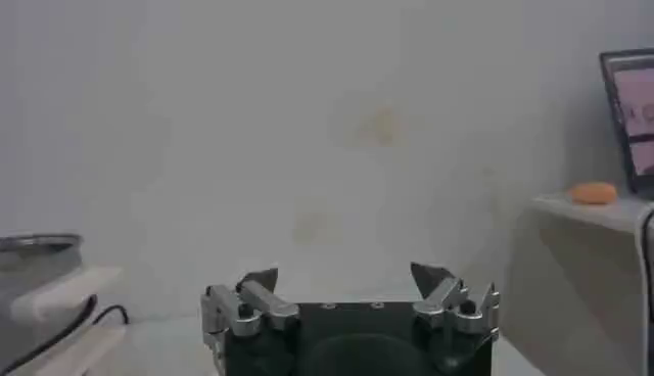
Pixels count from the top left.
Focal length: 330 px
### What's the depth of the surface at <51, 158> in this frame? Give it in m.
Approximately 0.585 m.

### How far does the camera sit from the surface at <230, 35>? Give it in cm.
Approximately 57.3 cm.

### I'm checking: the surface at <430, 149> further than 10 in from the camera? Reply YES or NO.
YES

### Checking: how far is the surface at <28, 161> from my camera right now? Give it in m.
Estimated at 0.584 m.

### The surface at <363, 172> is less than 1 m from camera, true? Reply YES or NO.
YES

